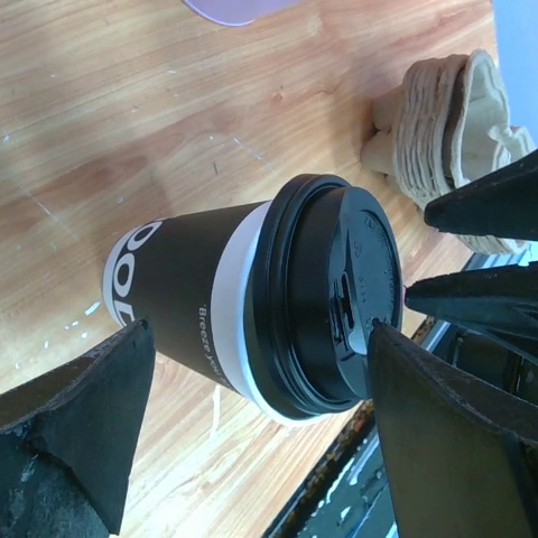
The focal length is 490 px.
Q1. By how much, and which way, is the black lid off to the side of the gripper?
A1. right by 0.8 in

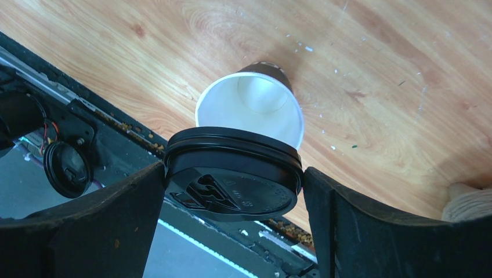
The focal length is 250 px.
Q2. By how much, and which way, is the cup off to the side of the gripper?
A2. right by 0.4 in

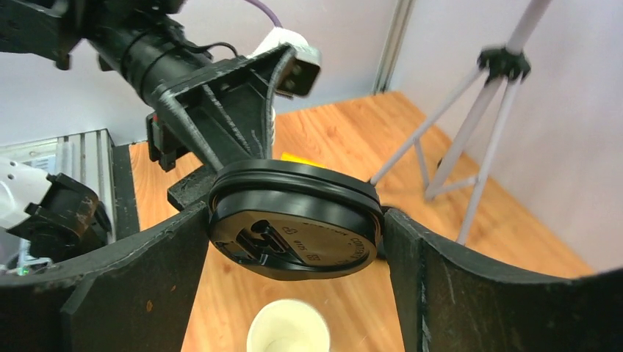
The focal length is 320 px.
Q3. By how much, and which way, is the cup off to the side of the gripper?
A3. left by 0.6 in

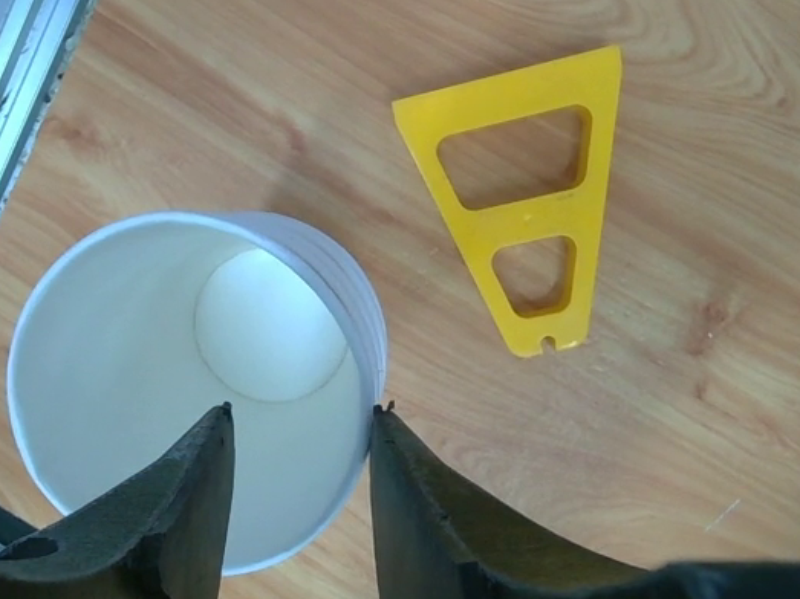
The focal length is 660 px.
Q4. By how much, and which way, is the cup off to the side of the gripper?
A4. left by 1.6 in

